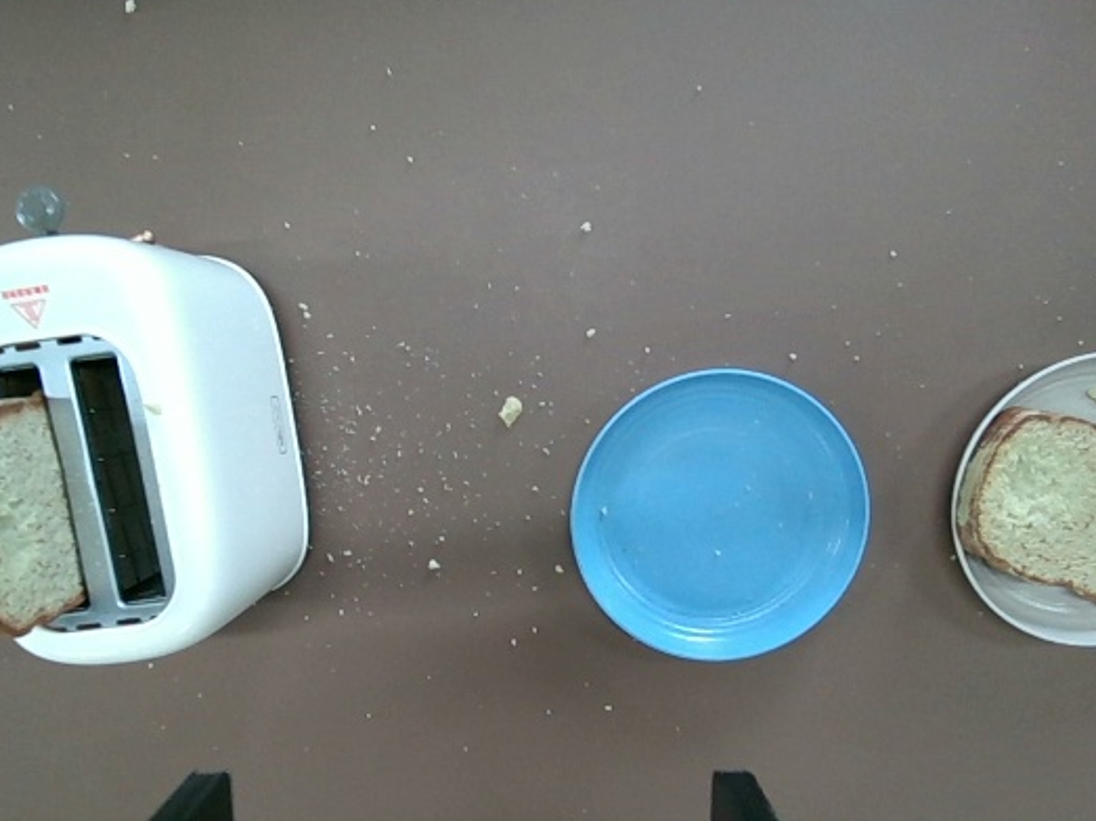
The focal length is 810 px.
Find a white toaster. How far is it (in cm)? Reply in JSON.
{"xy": [149, 346], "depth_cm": 39.7}
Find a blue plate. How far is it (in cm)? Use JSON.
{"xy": [721, 489], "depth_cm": 55.3}
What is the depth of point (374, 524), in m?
0.572
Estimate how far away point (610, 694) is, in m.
0.585
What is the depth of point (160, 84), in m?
0.531
